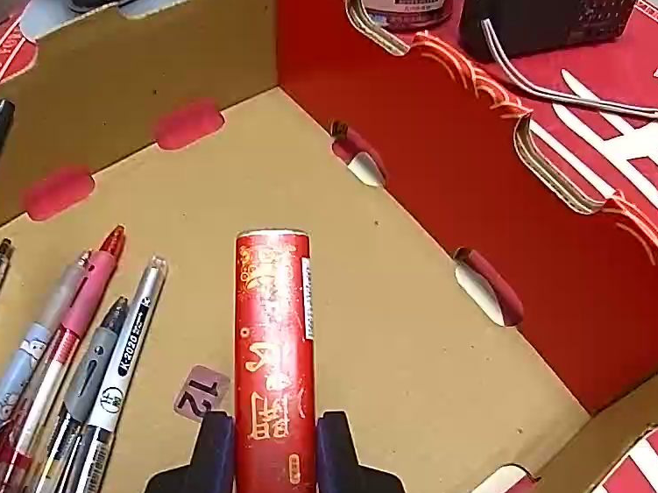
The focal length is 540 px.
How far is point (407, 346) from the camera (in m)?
0.215
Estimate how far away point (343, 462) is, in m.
0.099
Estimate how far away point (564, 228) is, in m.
0.166
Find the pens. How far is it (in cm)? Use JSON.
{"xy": [54, 372], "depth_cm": 20.3}
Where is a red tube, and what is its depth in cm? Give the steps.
Location: (272, 375)
Endpoints: (234, 390), (314, 390)
Apparent size = 314 - 234 = 80 px
True size: about 1.9 cm
Depth = focal length * true size / apparent size = 540 * 1.9 / 80 = 12.8 cm
